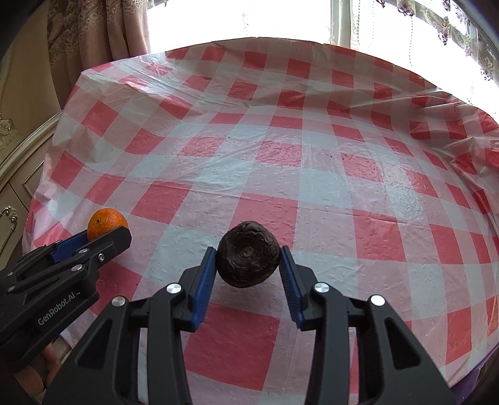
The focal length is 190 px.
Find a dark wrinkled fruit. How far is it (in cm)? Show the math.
Position in the image: (248, 252)
Opposite edges: (223, 279), (270, 232)
Size in pixels = sqrt((270 - 223)**2 + (279 - 232)**2) = 66 px
Physical size ~ 4.0 cm
Distance = focal length * physical size / size in pixels = 190 * 4.0 / 66 = 11.5 cm
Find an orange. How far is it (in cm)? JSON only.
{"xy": [104, 220], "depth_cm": 12.1}
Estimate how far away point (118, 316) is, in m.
0.054
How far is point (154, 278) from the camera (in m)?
0.135
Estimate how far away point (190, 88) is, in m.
0.369
